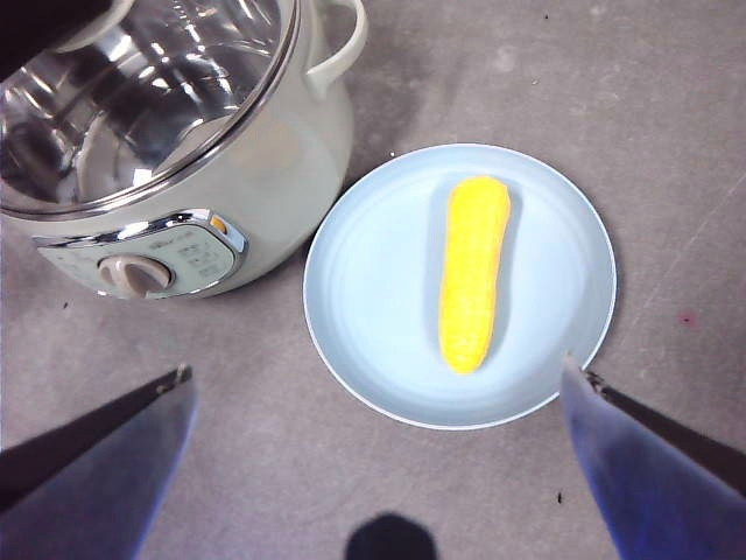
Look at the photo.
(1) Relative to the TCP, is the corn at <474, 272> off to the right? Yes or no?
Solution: Yes.
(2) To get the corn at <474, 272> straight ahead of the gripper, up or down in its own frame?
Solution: Down.
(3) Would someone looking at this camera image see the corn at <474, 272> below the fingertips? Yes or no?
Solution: No.
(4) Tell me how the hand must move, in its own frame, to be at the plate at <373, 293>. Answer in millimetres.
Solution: 5 mm to the left, 71 mm down, 225 mm forward.
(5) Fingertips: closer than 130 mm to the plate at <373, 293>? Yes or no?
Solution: No.
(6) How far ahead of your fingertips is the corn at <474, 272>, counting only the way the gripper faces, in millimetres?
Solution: 187 mm.
